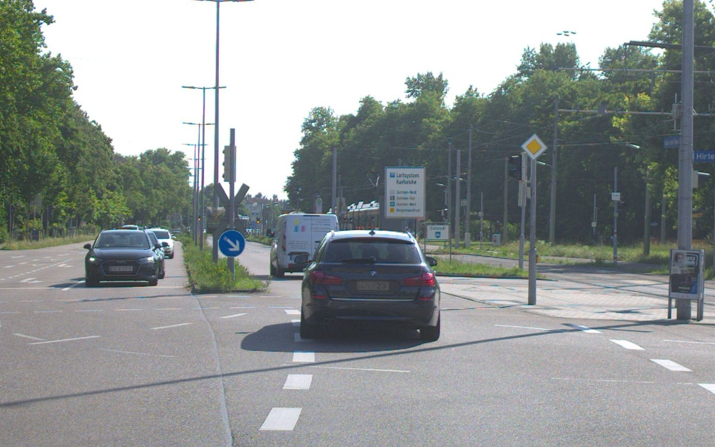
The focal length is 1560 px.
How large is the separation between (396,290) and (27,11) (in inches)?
2040

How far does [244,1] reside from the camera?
49762mm

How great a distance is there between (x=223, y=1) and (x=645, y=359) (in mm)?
32584

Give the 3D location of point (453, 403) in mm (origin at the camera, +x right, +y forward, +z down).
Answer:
(860, 13999, 1601)

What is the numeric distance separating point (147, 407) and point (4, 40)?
5649cm

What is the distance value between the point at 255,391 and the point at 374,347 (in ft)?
18.1

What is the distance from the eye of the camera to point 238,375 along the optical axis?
53.9ft

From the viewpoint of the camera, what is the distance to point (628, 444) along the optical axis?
11.7 m

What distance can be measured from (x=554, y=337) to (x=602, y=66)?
3334cm

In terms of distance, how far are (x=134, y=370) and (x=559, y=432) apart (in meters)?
6.10

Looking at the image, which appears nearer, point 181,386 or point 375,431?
point 375,431

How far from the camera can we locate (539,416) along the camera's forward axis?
1330cm

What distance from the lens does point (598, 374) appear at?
1731cm

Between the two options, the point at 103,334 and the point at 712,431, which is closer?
the point at 712,431

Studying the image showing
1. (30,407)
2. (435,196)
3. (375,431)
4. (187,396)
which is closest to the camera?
(375,431)

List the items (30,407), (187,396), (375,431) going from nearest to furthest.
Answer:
(375,431), (30,407), (187,396)

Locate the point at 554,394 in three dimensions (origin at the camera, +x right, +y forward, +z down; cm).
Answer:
(191, 1515, 165)

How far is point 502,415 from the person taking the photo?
13183mm

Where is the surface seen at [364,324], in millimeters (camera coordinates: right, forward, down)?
(81, 19529, 1253)

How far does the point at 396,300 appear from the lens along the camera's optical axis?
19443mm

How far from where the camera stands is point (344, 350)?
19.9 m

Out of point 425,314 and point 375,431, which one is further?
point 425,314

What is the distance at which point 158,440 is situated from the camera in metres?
11.3
